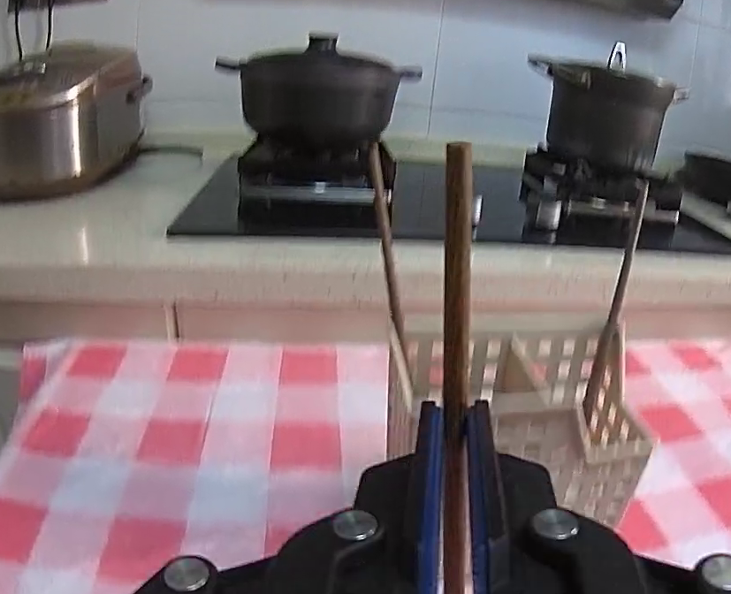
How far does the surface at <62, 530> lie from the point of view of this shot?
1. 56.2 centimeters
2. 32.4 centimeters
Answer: 2
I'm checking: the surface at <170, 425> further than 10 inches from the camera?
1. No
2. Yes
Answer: 2
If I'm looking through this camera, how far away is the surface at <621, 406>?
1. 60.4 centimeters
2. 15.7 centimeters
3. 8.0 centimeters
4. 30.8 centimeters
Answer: 4
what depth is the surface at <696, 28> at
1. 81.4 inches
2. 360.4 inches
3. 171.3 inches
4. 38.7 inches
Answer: 4
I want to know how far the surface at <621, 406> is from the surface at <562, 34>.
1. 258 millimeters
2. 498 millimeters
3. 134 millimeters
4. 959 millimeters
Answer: 4
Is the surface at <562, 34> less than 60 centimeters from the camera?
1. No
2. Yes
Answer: 1
